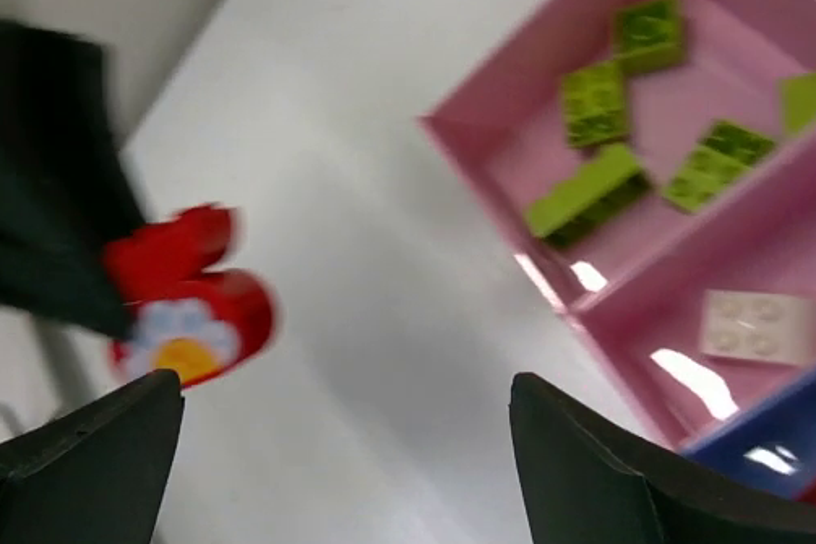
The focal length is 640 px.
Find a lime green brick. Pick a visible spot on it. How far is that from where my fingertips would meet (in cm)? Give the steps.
Where the fingertips would meet: at (343, 384), depth ~ 14.9 cm
Lime green brick: at (651, 26), depth ~ 35.1 cm
Ahead = object depth - fingertip depth = 35.1 - 14.9 = 20.2 cm
Right of the fingertips ~ 16.3 cm
Down from the fingertips ~ -17.2 cm
Straight-line distance = sqrt(ahead**2 + right**2 + down**2) = sqrt(20.2**2 + 16.3**2 + (-17.2)**2) = 31.1 cm
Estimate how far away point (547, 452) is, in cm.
11.8
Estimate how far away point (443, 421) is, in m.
0.394
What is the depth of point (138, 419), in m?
0.123
